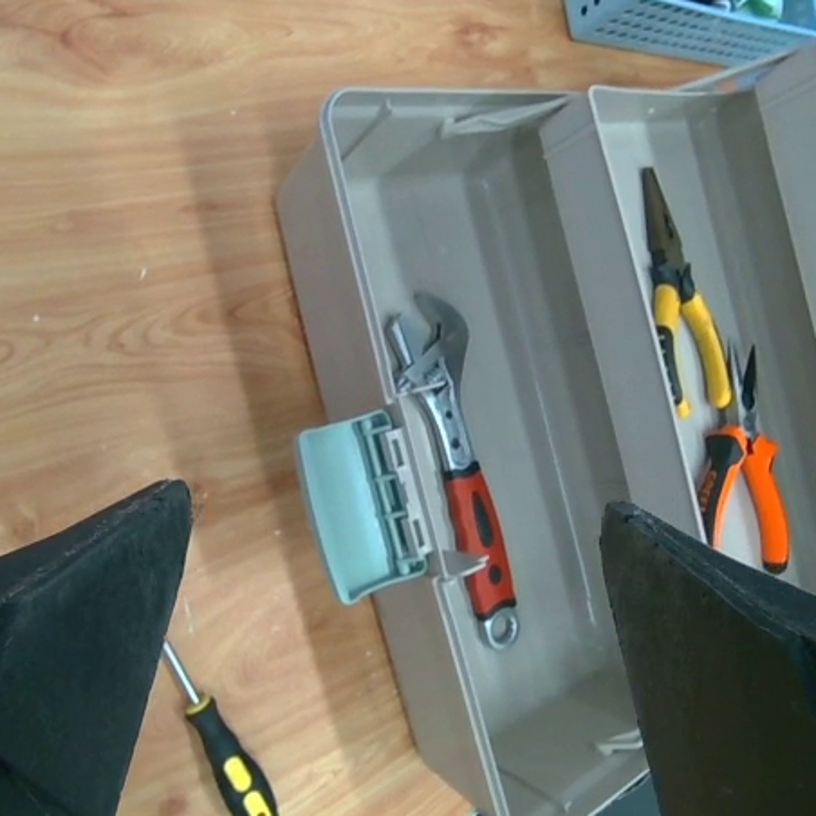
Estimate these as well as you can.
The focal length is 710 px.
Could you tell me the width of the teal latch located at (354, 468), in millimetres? Something like 54 millimetres.
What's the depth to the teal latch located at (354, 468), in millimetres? I'd say 363 millimetres.
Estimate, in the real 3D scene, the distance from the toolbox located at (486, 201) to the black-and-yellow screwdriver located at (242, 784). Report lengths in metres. Somewhere around 0.430 metres.
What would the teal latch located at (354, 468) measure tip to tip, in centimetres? 8.8 centimetres.
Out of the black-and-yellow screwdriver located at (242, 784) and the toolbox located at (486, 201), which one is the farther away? The toolbox is more distant.
